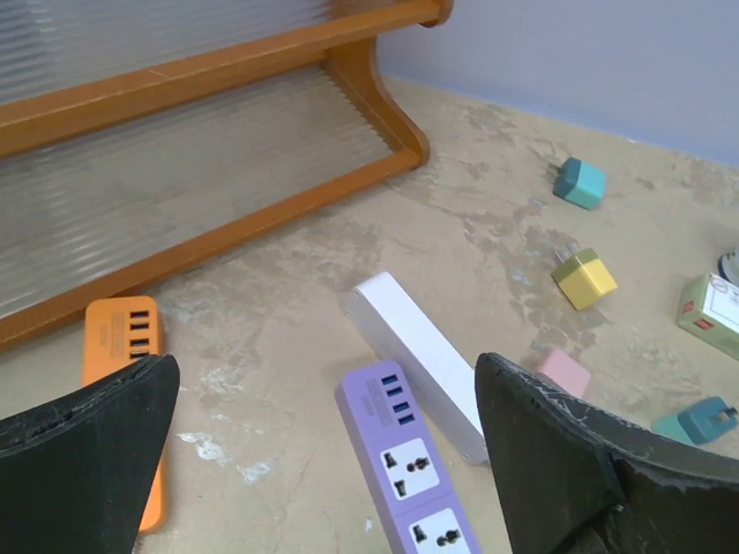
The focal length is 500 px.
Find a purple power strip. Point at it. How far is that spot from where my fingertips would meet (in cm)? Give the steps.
Where the fingertips would meet: pixel (324, 365), depth ≈ 14.8 cm
Purple power strip: pixel (419, 508), depth ≈ 33.0 cm
Ahead = object depth − fingertip depth = 33.0 − 14.8 = 18.2 cm
Right of the fingertips ≈ 5.4 cm
Down from the fingertips ≈ 12.6 cm
Distance = √(ahead² + right² + down²) = √(18.2² + 5.4² + 12.6²) = 22.8 cm
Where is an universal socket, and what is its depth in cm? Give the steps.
Location: (405, 339)
Edge pixels: (410, 383), (453, 348)
Size in pixels = √((453 − 410)² + (383 − 348)²) = 55 px
Real size ≈ 4.3 cm
Depth = focal length × real size / size in pixels = 500 × 4.3 / 55 = 39.1 cm
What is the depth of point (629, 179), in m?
0.58
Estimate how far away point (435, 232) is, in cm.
48.3
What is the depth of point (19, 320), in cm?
34.5
